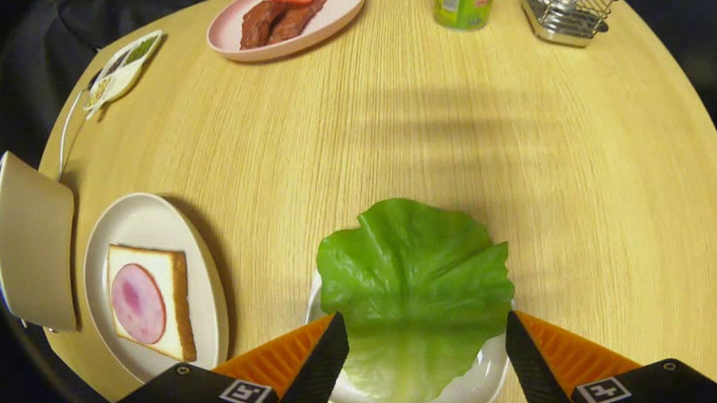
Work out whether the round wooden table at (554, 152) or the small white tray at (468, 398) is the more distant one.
The round wooden table.

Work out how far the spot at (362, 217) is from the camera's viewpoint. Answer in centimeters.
18.8 centimeters.

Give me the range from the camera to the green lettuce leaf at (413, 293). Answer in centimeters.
17.0 centimeters.

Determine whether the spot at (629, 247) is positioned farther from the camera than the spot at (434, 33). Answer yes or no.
No.

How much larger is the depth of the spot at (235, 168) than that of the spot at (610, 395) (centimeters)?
21.6 centimeters.

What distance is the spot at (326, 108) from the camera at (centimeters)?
26.7 centimeters.

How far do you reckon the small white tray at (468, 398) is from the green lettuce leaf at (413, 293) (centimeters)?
9.8 centimeters.

